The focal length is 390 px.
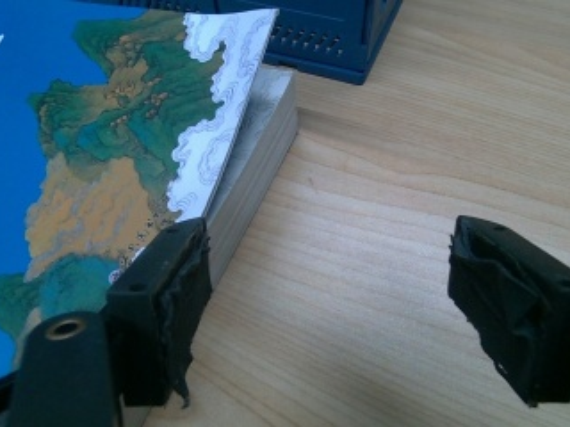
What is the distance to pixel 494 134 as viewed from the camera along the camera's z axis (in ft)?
0.610

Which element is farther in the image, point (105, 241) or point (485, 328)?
point (105, 241)

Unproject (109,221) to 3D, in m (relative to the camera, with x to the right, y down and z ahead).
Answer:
(-0.057, 0.003, 0.127)

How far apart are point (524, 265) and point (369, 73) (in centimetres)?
16.6

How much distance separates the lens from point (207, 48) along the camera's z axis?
0.149 m

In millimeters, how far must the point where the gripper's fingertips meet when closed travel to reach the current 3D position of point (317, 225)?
54

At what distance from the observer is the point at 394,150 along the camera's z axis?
0.184m

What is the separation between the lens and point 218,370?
0.138 m

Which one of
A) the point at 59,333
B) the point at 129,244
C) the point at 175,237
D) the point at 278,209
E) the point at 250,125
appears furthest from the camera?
the point at 278,209

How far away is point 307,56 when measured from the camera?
21.0 cm

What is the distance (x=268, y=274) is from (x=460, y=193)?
0.092 m

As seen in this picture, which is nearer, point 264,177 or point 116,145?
point 116,145

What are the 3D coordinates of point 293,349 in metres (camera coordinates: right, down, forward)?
(0.003, 0.049, 0.140)

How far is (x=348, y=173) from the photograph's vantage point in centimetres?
17.9

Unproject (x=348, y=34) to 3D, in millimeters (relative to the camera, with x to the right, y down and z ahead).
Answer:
(31, -89, 190)

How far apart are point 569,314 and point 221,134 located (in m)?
0.109

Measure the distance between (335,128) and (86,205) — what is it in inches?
4.65

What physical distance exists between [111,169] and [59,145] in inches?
0.98

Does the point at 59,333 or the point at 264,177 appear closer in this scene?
the point at 59,333

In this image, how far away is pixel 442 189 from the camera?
6.74 inches

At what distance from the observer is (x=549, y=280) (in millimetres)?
66

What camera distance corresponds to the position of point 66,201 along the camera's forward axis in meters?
0.132

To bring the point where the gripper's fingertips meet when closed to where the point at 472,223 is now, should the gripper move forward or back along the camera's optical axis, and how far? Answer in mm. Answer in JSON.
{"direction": "back", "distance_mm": 23}

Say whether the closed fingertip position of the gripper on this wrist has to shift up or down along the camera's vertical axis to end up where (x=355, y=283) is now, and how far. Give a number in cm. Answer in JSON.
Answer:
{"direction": "down", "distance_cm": 2.1}

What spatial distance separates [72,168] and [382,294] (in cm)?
12.2

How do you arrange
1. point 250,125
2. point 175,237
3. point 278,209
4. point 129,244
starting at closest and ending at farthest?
1. point 175,237
2. point 129,244
3. point 250,125
4. point 278,209

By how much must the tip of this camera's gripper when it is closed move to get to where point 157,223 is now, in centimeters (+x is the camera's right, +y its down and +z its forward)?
(-5.3, -0.3, 1.3)
